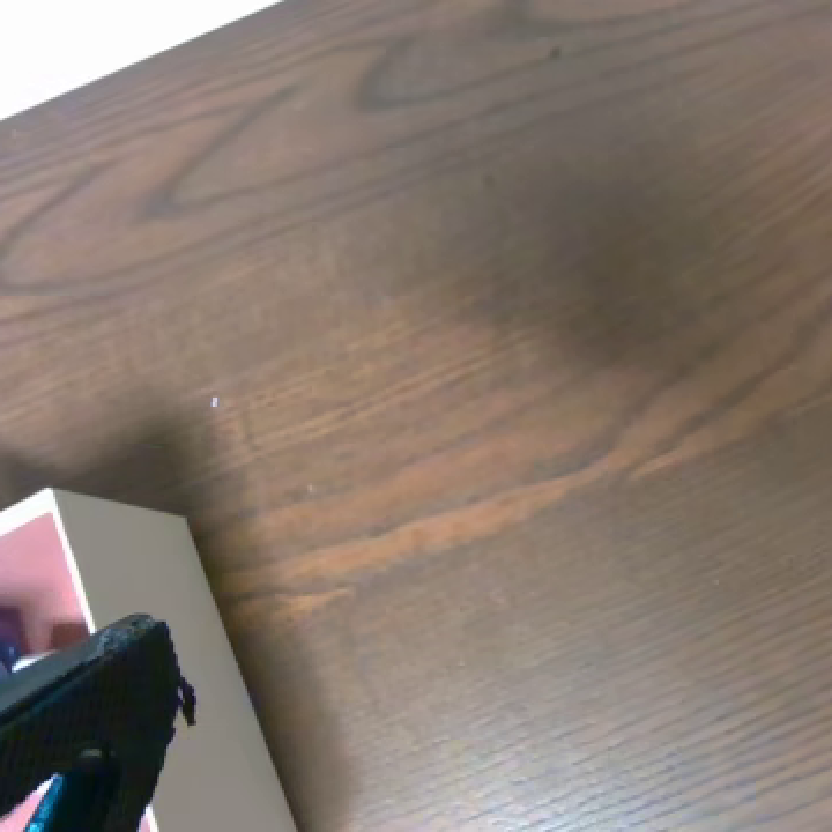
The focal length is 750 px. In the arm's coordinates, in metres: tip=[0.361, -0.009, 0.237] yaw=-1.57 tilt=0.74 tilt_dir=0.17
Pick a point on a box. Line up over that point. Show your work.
Box: pixel (79, 558)
Going straight down, the gripper lands at: (613, 658)
Gap right in the image ≈ -0.194 m
Gap up in the image ≈ 0.034 m
Image right, in the arm's axes = (cos(yaw), sin(yaw)) = (cos(-1.57), sin(-1.57)) = (0.001, -1.000)
Image up, in the arm's axes = (-sin(yaw), cos(yaw)) = (1.000, 0.001)
Move = gap right · image right + gap up · image up = -0.194 · (0.001, -1.000) + 0.034 · (1.000, 0.001) = (0.034, 0.194) m
Goal = tip + move = (0.361, -0.009) + (0.034, 0.194) = (0.395, 0.185) m
Length of the move = √(0.034² + 0.194²) = 0.197 m
Lined up already (within 0.02 m)? 0.197 ≥ 0.02, so no
